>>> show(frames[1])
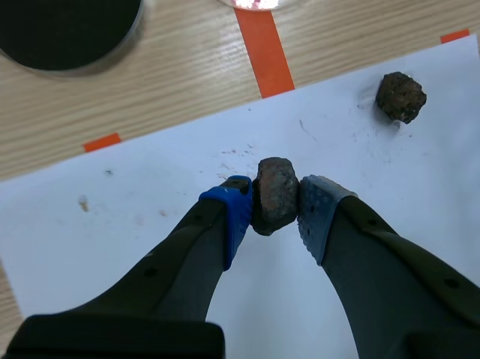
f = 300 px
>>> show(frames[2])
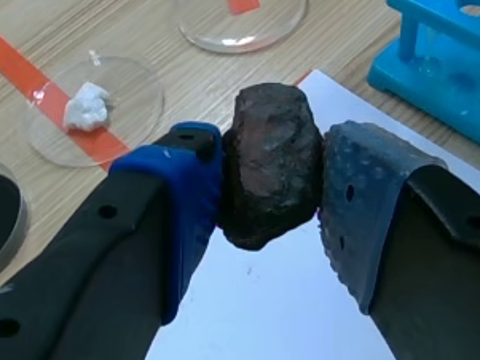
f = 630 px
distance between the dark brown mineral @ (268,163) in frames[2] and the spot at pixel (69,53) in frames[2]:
13.4 inches
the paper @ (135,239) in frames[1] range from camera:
6.4 inches
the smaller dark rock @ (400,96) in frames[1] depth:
6.2 inches
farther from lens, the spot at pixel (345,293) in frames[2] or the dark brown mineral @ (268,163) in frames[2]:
the spot at pixel (345,293) in frames[2]
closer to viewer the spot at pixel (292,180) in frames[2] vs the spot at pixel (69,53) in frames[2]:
the spot at pixel (292,180) in frames[2]
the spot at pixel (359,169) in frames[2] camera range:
4.4 inches
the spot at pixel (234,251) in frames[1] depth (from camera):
5.2 inches
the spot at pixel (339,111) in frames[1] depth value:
6.8 inches
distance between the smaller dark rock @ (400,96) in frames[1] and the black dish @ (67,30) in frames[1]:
7.0 inches
